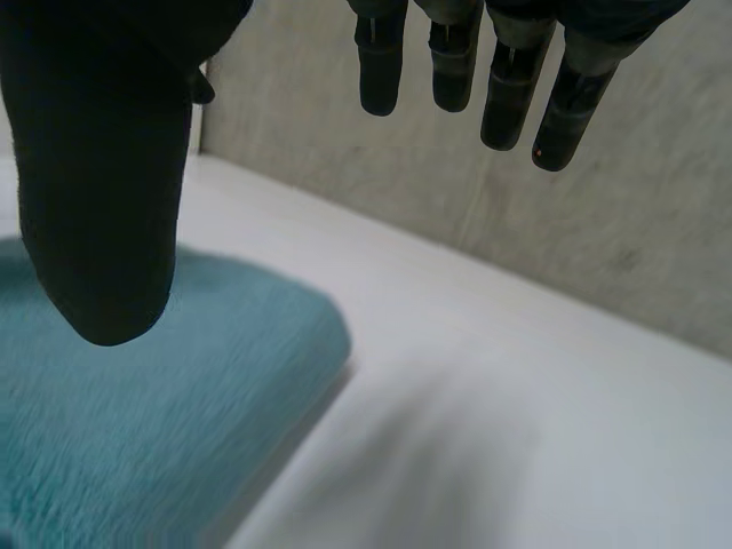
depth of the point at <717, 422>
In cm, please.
About 41.0 cm
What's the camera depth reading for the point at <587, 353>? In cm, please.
About 46.8 cm
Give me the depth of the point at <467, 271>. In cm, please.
About 60.8 cm
